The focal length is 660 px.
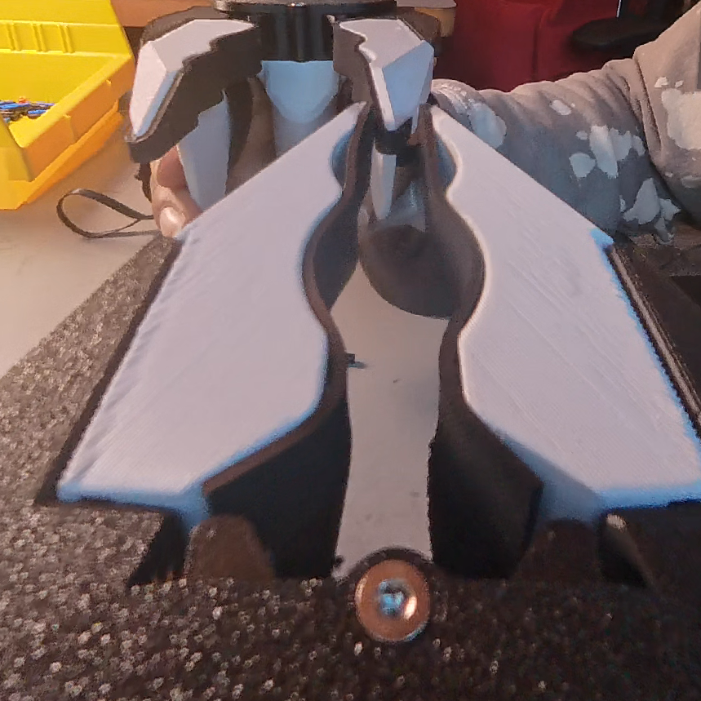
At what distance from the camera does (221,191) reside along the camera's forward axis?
213mm

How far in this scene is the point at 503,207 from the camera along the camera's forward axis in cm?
9.9

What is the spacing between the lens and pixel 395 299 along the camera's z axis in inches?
15.27

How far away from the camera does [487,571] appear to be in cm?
27.3

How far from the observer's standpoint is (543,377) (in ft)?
0.253

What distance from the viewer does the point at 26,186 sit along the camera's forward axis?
0.446m

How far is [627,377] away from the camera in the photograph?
0.076 m

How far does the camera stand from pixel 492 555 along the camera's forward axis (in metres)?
0.277

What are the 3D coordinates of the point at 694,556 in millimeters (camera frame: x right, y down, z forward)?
(31, 17, 63)

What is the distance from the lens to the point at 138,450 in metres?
0.074
